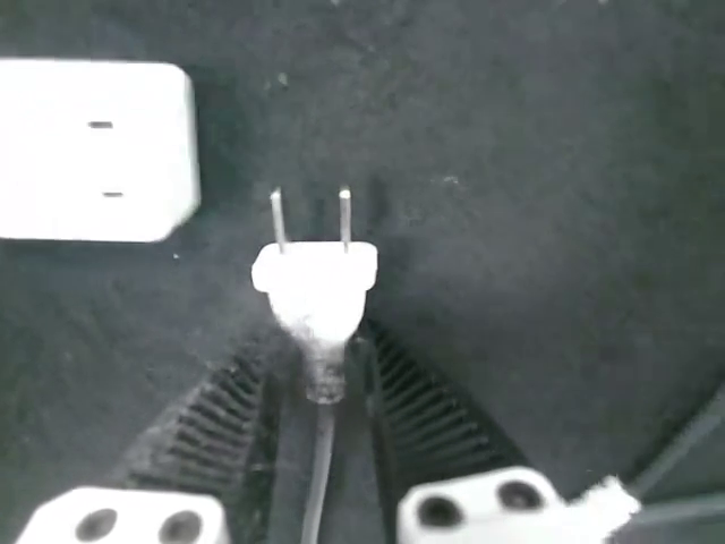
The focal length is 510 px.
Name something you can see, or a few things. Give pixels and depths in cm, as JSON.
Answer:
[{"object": "white two-prong plug", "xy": [314, 278], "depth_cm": 10.5}, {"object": "white outlet block", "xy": [96, 151], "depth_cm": 9.2}]

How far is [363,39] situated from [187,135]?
38mm

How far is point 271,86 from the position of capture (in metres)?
0.102

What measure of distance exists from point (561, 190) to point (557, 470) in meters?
0.079

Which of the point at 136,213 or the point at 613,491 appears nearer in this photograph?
the point at 136,213

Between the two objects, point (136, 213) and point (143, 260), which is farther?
point (143, 260)

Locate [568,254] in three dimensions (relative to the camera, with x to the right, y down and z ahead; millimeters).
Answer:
(47, -2, 115)

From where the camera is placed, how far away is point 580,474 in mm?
141

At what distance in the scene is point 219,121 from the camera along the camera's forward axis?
0.105 m

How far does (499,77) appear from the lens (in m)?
0.101

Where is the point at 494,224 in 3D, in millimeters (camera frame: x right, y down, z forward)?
(30, -9, 113)

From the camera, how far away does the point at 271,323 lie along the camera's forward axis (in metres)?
0.124

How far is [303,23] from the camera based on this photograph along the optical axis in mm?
97

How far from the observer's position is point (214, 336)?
0.126m

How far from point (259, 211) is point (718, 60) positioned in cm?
9.6

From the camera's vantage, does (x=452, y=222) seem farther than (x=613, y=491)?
No

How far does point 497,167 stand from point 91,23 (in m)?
0.084

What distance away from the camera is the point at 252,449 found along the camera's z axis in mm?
90
